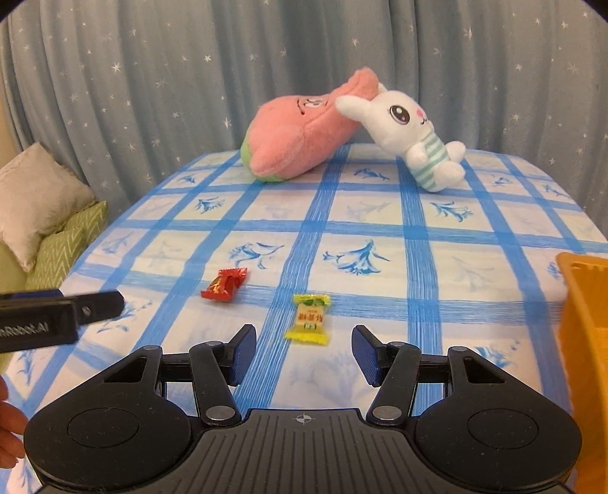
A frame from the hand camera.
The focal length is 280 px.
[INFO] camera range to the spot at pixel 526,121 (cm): 45
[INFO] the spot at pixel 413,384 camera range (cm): 7
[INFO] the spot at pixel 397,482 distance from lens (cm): 4
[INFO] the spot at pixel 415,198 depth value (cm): 35
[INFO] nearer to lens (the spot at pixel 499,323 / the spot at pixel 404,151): spot at pixel 499,323
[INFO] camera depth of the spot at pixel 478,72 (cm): 40
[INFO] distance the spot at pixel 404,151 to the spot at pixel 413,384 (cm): 33
